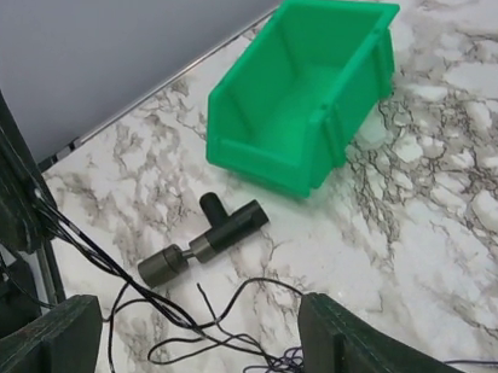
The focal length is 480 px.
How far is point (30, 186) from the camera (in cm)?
14.3
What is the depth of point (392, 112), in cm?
45.3
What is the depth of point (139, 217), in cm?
51.4
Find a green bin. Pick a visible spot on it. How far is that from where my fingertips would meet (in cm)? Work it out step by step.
Where the fingertips would meet: pixel (198, 305), depth ~ 14.9 cm
Green bin: pixel (285, 110), depth ~ 50.7 cm
Ahead = object depth - fingertip depth = 50.7 - 14.9 = 35.8 cm
Right of the fingertips ~ 7.8 cm
Down from the fingertips ~ -16.1 cm
Distance = sqrt(ahead**2 + right**2 + down**2) = sqrt(35.8**2 + 7.8**2 + (-16.1)**2) = 40.0 cm
